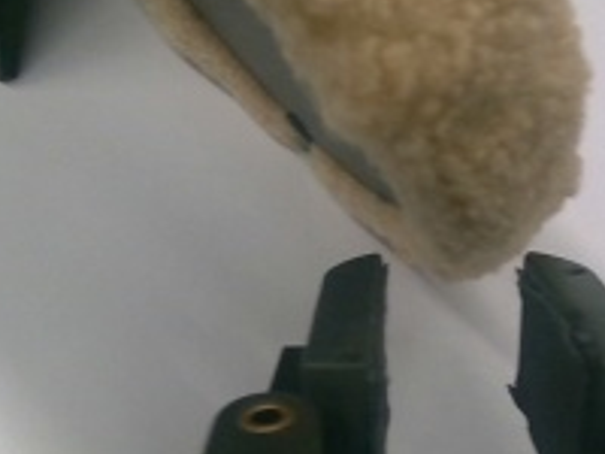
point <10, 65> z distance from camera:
19 cm
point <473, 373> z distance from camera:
16 cm
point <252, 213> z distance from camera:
18 cm
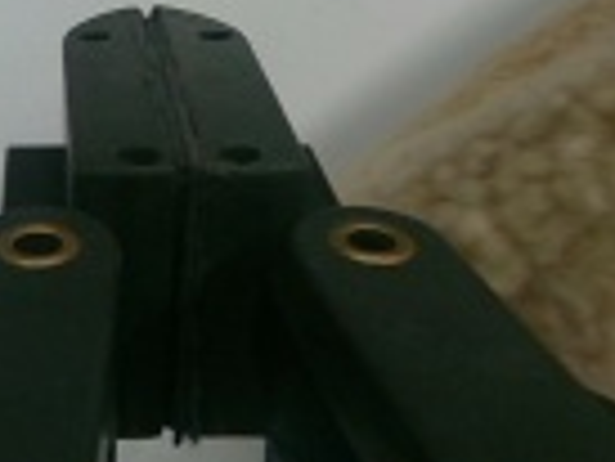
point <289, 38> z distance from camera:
20 cm
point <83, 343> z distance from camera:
7 cm
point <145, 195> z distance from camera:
9 cm
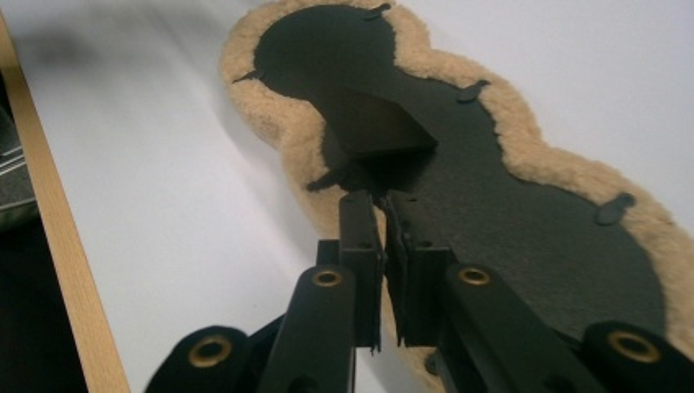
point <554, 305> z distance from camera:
14 cm
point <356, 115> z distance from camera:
19 cm
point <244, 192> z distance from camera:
20 cm
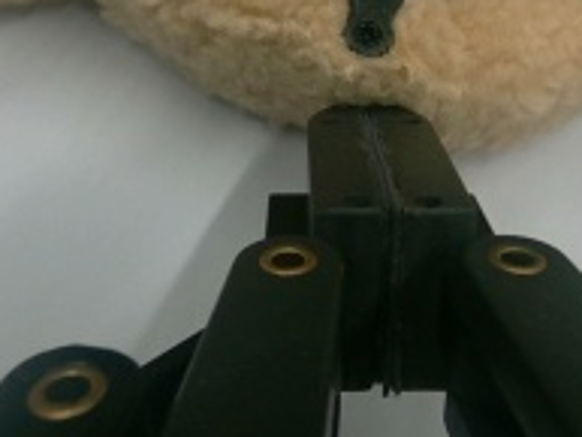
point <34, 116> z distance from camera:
12 cm
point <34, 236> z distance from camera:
11 cm
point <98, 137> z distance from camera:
12 cm
